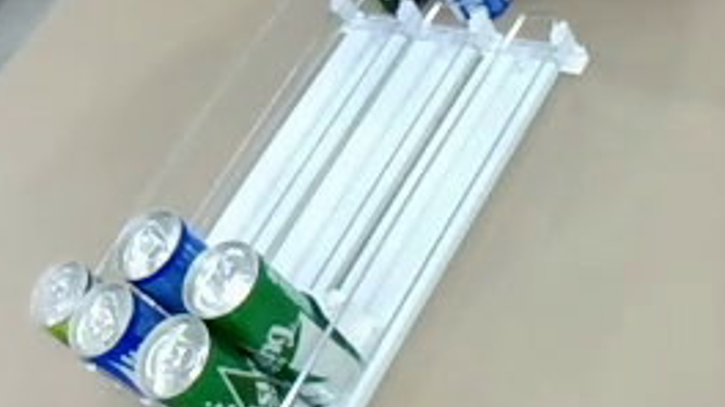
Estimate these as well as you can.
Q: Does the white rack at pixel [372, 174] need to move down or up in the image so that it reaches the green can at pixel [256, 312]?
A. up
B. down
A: B. down
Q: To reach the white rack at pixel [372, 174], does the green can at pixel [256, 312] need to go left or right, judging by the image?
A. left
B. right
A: B. right
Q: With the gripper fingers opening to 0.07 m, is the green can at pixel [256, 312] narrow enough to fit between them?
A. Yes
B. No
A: A. Yes
